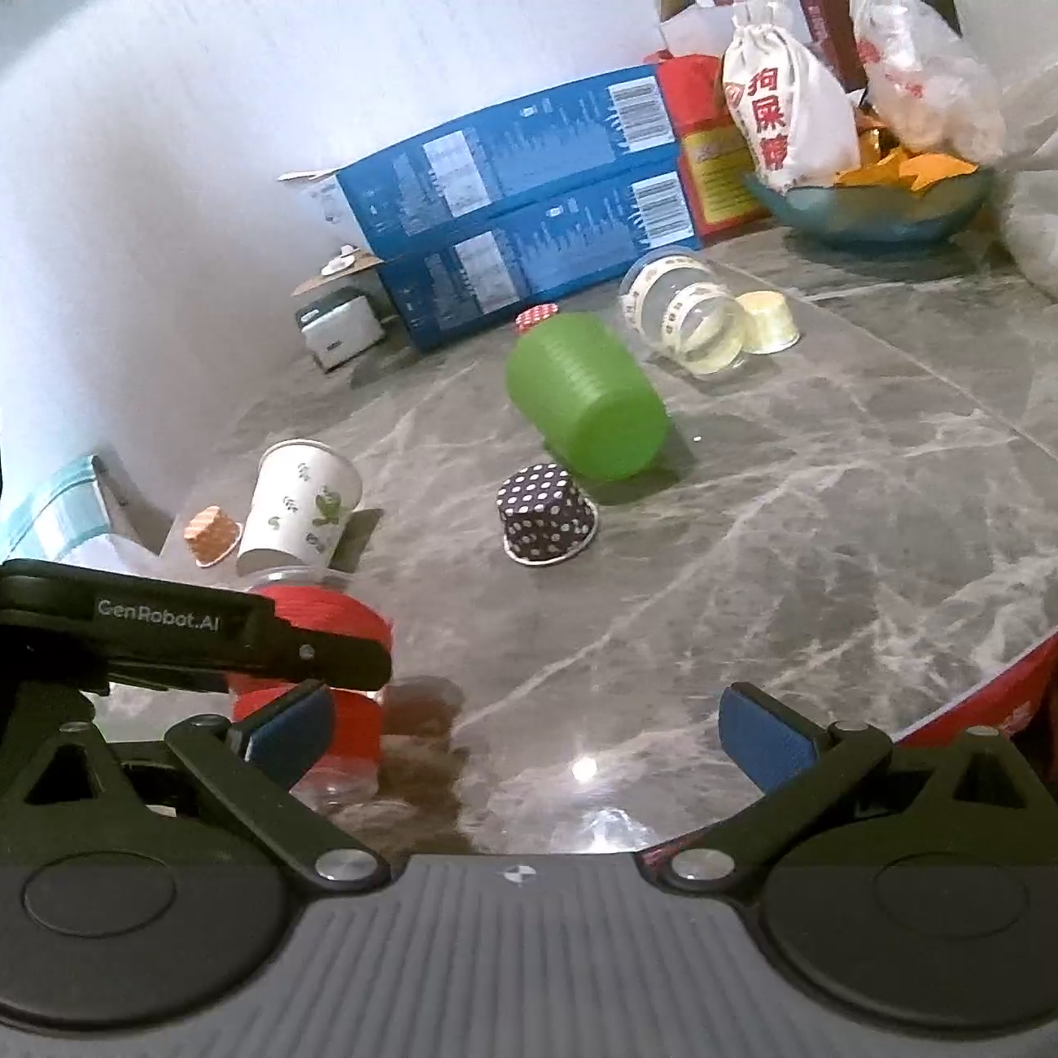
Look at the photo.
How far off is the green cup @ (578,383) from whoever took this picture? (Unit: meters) 0.292 meters
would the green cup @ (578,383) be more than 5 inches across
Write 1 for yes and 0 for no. 0
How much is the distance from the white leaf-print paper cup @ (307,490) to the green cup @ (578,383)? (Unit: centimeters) 16.5 centimeters
